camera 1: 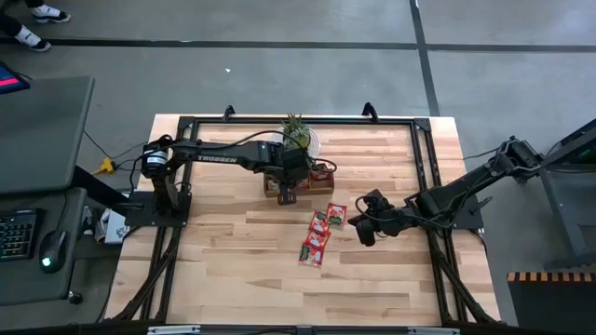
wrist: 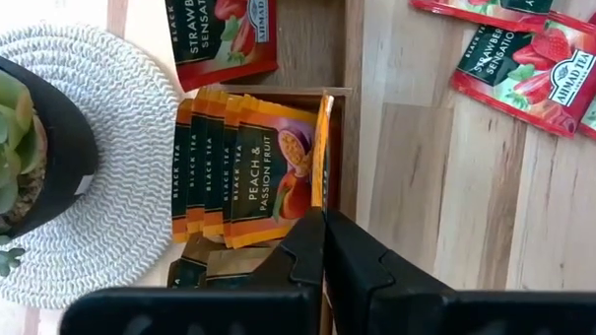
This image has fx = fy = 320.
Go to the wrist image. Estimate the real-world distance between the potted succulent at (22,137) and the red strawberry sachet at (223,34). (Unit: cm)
Somewhere around 10.3 cm.
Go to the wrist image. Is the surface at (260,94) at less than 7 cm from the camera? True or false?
false
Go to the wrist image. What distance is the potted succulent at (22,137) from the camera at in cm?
Estimated at 14.3 cm.
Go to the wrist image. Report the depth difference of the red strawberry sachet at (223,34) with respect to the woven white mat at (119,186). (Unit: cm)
Around -5.8 cm, I think.
